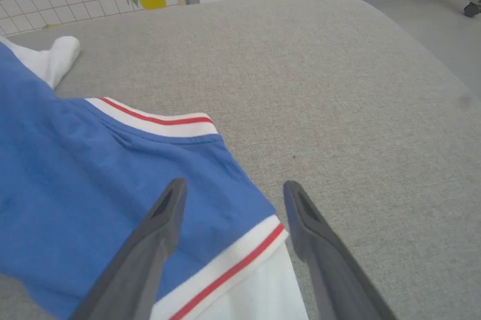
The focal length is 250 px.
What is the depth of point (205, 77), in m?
0.243
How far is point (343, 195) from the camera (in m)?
0.172
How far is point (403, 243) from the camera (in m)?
0.154
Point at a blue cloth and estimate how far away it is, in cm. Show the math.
Pixel: (37, 179)
Edge pixels: (23, 282), (97, 110)
Size in the image = √((97 - 23)² + (282 - 110)²) = 187 px
True size ≈ 13.0 cm
Depth = focal length × true size / size in the image = 250 × 13.0 / 187 = 17.4 cm
